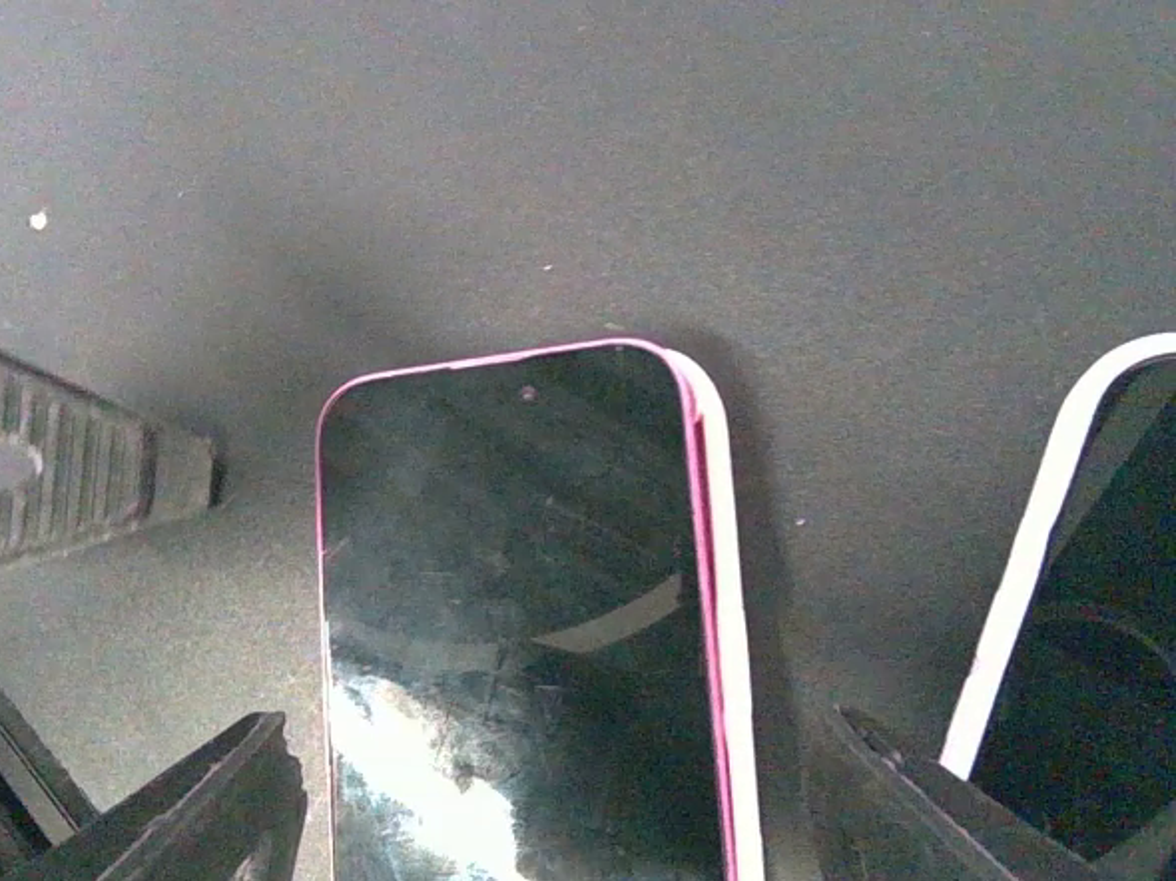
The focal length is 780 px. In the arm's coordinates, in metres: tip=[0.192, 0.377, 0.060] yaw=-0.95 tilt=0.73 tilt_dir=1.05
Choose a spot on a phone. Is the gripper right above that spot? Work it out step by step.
Phone: pixel (541, 736)
Spot straight below the gripper: (616, 727)
Error right in the picture ≈ -0.013 m
Error up in the picture ≈ -0.002 m
Picture right, in the arm's axes = (cos(yaw), sin(yaw)) = (cos(-0.95), sin(-0.95)) = (0.582, -0.813)
Picture up, in the arm's axes = (-sin(yaw), cos(yaw)) = (0.813, 0.582)
Move = error right · picture right + error up · picture up = -0.013 · (0.582, -0.813) + (-0.002) · (0.813, 0.582) = (-0.009, 0.009) m
New position = tip + move = (0.192, 0.377) + (-0.009, 0.009) = (0.183, 0.386) m
Length of the move = √((-0.009)² + 0.009²) = 0.013 m
Lined up (within 0.02 m)? 0.013 < 0.02, so yes
